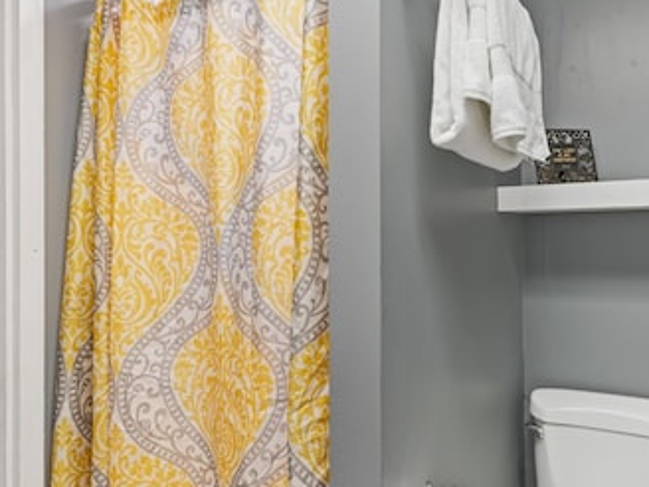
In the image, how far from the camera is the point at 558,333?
186cm

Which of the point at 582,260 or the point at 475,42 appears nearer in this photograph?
the point at 475,42

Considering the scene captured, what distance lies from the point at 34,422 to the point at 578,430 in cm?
143

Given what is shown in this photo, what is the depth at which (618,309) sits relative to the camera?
1.74 meters

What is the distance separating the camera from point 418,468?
1238mm

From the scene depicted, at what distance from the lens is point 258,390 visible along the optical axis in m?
1.37

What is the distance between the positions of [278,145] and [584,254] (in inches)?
42.6

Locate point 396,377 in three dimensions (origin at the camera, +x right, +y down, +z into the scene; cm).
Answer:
(15, 27, 117)

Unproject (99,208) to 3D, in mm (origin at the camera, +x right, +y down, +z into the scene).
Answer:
(-546, -87, 1611)

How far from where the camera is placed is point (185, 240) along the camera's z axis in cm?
154

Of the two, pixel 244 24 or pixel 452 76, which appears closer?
pixel 452 76

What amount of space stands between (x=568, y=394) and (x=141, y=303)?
49.5 inches

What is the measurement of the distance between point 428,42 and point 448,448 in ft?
3.14

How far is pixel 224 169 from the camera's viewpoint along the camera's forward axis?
1.46 meters

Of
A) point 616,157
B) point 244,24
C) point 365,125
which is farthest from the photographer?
point 616,157

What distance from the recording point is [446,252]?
4.61 ft

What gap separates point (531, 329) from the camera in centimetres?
191

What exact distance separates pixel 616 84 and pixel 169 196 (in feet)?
4.57

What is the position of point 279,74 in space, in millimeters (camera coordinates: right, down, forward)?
(-91, -385, 1372)

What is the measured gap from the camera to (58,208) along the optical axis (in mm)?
1643

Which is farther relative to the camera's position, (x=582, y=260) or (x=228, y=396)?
(x=582, y=260)

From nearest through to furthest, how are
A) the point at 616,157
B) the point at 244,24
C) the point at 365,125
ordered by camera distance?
the point at 365,125, the point at 244,24, the point at 616,157

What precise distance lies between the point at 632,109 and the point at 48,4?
1.66 m
